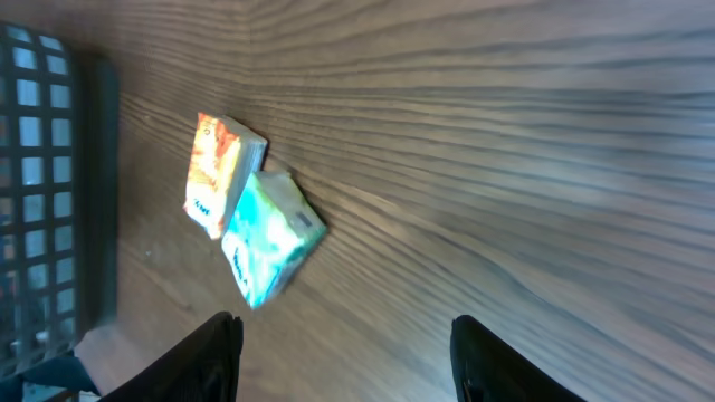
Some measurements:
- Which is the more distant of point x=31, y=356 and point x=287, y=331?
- Point x=31, y=356.
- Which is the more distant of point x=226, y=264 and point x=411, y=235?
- Point x=226, y=264.
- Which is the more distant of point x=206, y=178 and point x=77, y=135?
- Point x=77, y=135.
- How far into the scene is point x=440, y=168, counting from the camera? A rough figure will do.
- 18 cm.
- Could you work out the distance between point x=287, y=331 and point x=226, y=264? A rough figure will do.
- 8 cm.
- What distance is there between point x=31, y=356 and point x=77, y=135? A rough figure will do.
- 24 cm.
